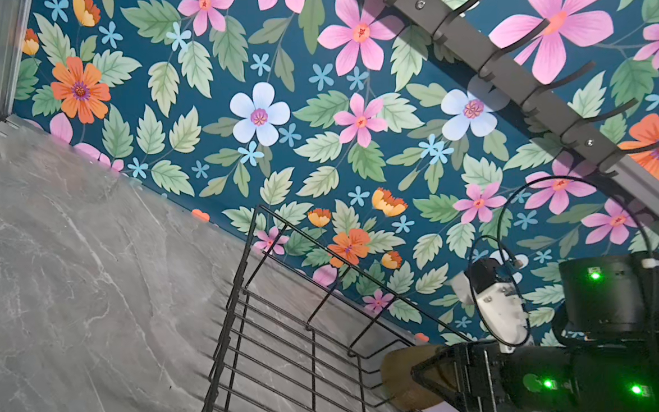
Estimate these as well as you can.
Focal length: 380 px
[request] The point at 341,384 — depth?
[reply] About 21 inches.
[request] Along the viewing direction, how far away is the point at 285,281?
[reply] About 24 inches.
[request] I'd like the distance from the camera to the point at 408,392.
[reply] About 19 inches.
[request] Can you tell if the point at 328,27 is closer to the camera than the point at 158,274?
[reply] No.
